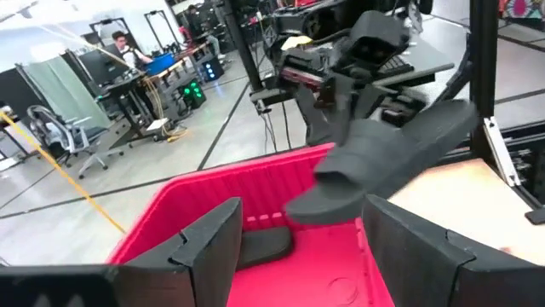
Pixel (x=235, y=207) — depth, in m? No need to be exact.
0.1 m
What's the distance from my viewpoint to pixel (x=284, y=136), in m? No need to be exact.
3.0 m
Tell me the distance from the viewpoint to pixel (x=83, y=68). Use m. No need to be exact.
3.7 m
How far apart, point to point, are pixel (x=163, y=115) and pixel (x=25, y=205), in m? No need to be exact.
2.2 m
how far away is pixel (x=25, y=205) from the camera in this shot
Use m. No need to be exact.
3.8 m
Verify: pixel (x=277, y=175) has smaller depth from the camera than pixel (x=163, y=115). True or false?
true
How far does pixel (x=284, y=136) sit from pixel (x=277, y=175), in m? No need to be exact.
2.5 m
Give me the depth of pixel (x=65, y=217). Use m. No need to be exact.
3.1 m
